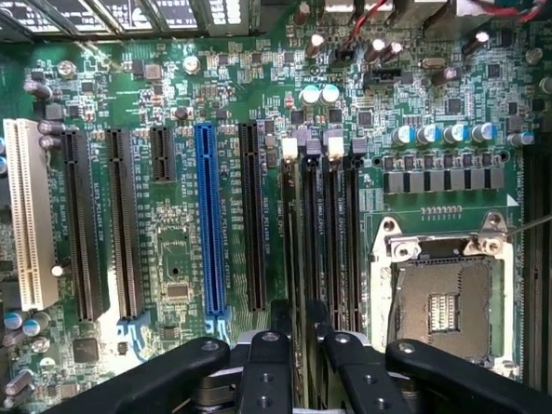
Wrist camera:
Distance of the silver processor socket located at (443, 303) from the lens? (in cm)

approx. 19.1 cm

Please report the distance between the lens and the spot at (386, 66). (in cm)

approx. 18.2 cm

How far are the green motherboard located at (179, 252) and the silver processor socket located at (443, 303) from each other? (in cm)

approx. 13.9 cm

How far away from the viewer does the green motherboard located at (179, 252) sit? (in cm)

approx. 18.1 cm

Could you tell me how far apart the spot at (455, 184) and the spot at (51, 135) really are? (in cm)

approx. 19.5 cm

